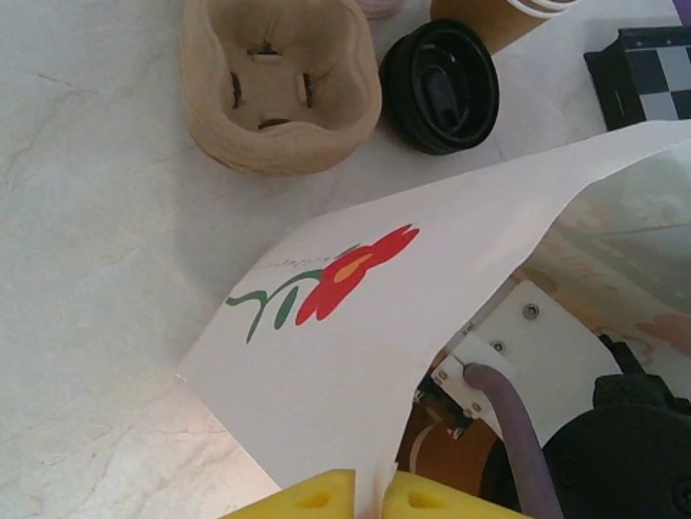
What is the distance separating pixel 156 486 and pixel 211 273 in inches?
5.07

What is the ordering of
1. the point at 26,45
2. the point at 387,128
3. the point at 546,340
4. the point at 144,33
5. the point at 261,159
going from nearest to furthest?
the point at 546,340, the point at 261,159, the point at 26,45, the point at 144,33, the point at 387,128

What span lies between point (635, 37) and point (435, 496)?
52.5 cm

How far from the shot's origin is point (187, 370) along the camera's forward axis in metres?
0.318

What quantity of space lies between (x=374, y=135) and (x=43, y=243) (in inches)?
9.00

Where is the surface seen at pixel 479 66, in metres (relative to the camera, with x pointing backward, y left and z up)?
(-0.416, -0.098, 0.141)

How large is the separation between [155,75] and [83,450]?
0.231 metres

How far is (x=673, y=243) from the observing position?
0.163 meters

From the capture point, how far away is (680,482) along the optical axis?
9.3cm

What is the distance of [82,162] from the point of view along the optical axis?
13.36 inches

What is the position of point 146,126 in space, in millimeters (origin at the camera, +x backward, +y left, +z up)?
(-357, 123, 82)

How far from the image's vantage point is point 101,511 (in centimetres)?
30.6

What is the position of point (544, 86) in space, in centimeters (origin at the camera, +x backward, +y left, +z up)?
(-49.0, -17.3, 15.0)

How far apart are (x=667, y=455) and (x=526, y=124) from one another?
41.8cm

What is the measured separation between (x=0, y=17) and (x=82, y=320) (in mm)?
183

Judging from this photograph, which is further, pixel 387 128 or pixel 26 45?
pixel 387 128

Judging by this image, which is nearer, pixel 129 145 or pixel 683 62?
pixel 129 145

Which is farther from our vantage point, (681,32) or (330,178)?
(681,32)

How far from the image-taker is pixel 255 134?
29.7 centimetres

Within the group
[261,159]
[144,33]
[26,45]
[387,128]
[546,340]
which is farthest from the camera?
[387,128]

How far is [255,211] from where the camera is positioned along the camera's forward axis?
37.2 cm

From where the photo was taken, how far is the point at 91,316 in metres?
0.324

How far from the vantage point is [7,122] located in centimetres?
32.8
